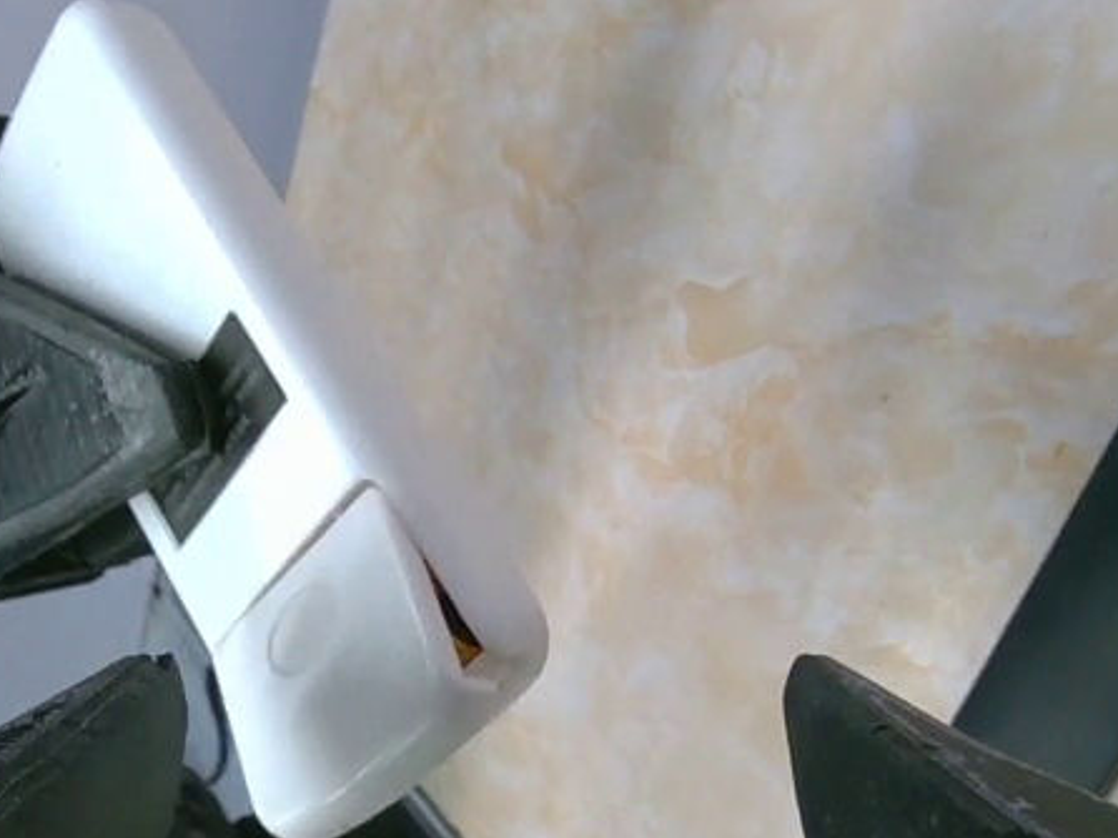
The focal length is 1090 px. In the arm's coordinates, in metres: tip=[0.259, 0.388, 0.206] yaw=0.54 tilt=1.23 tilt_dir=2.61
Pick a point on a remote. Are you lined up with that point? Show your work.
Remote: pixel (274, 523)
Going straight down, the gripper lands at: (478, 676)
Offset right in the picture ≈ -0.023 m
Offset up in the picture ≈ 0.022 m
Picture right, in the arm's axes = (cos(yaw), sin(yaw)) = (cos(0.54), sin(0.54)) = (0.858, 0.514)
Picture up, in the arm's axes = (-sin(yaw), cos(yaw)) = (-0.514, 0.858)
Move = offset right · picture right + offset up · picture up = -0.023 · (0.858, 0.514) + 0.022 · (-0.514, 0.858) = (-0.031, 0.007) m
Target = tip + move = (0.259, 0.388) + (-0.031, 0.007) = (0.228, 0.395) m
Length of the move = √((-0.031)² + 0.007²) = 0.032 m
Lined up (within 0.02 m)? 0.032 ≥ 0.02, so no
